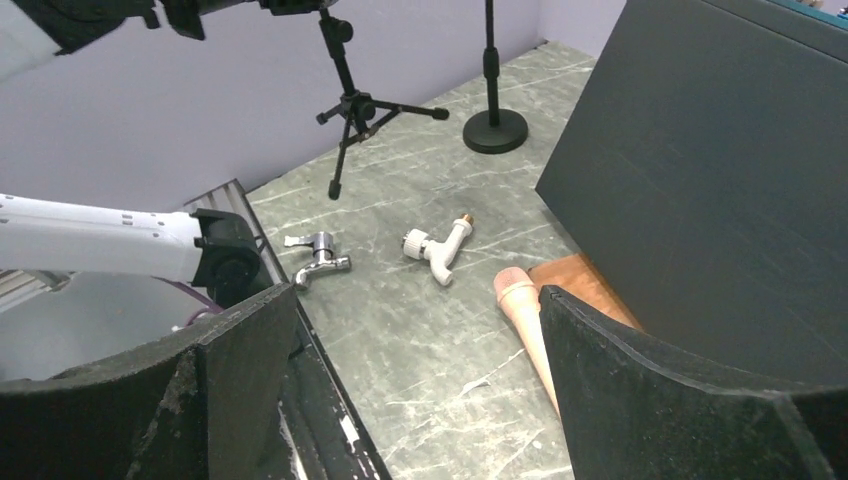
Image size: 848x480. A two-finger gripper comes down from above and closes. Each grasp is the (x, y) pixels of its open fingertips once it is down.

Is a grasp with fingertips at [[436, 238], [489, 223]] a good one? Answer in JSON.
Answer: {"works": true}

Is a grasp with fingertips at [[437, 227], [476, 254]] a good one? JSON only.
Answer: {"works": true}

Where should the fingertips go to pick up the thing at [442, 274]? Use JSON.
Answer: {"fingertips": [[400, 252], [457, 265]]}

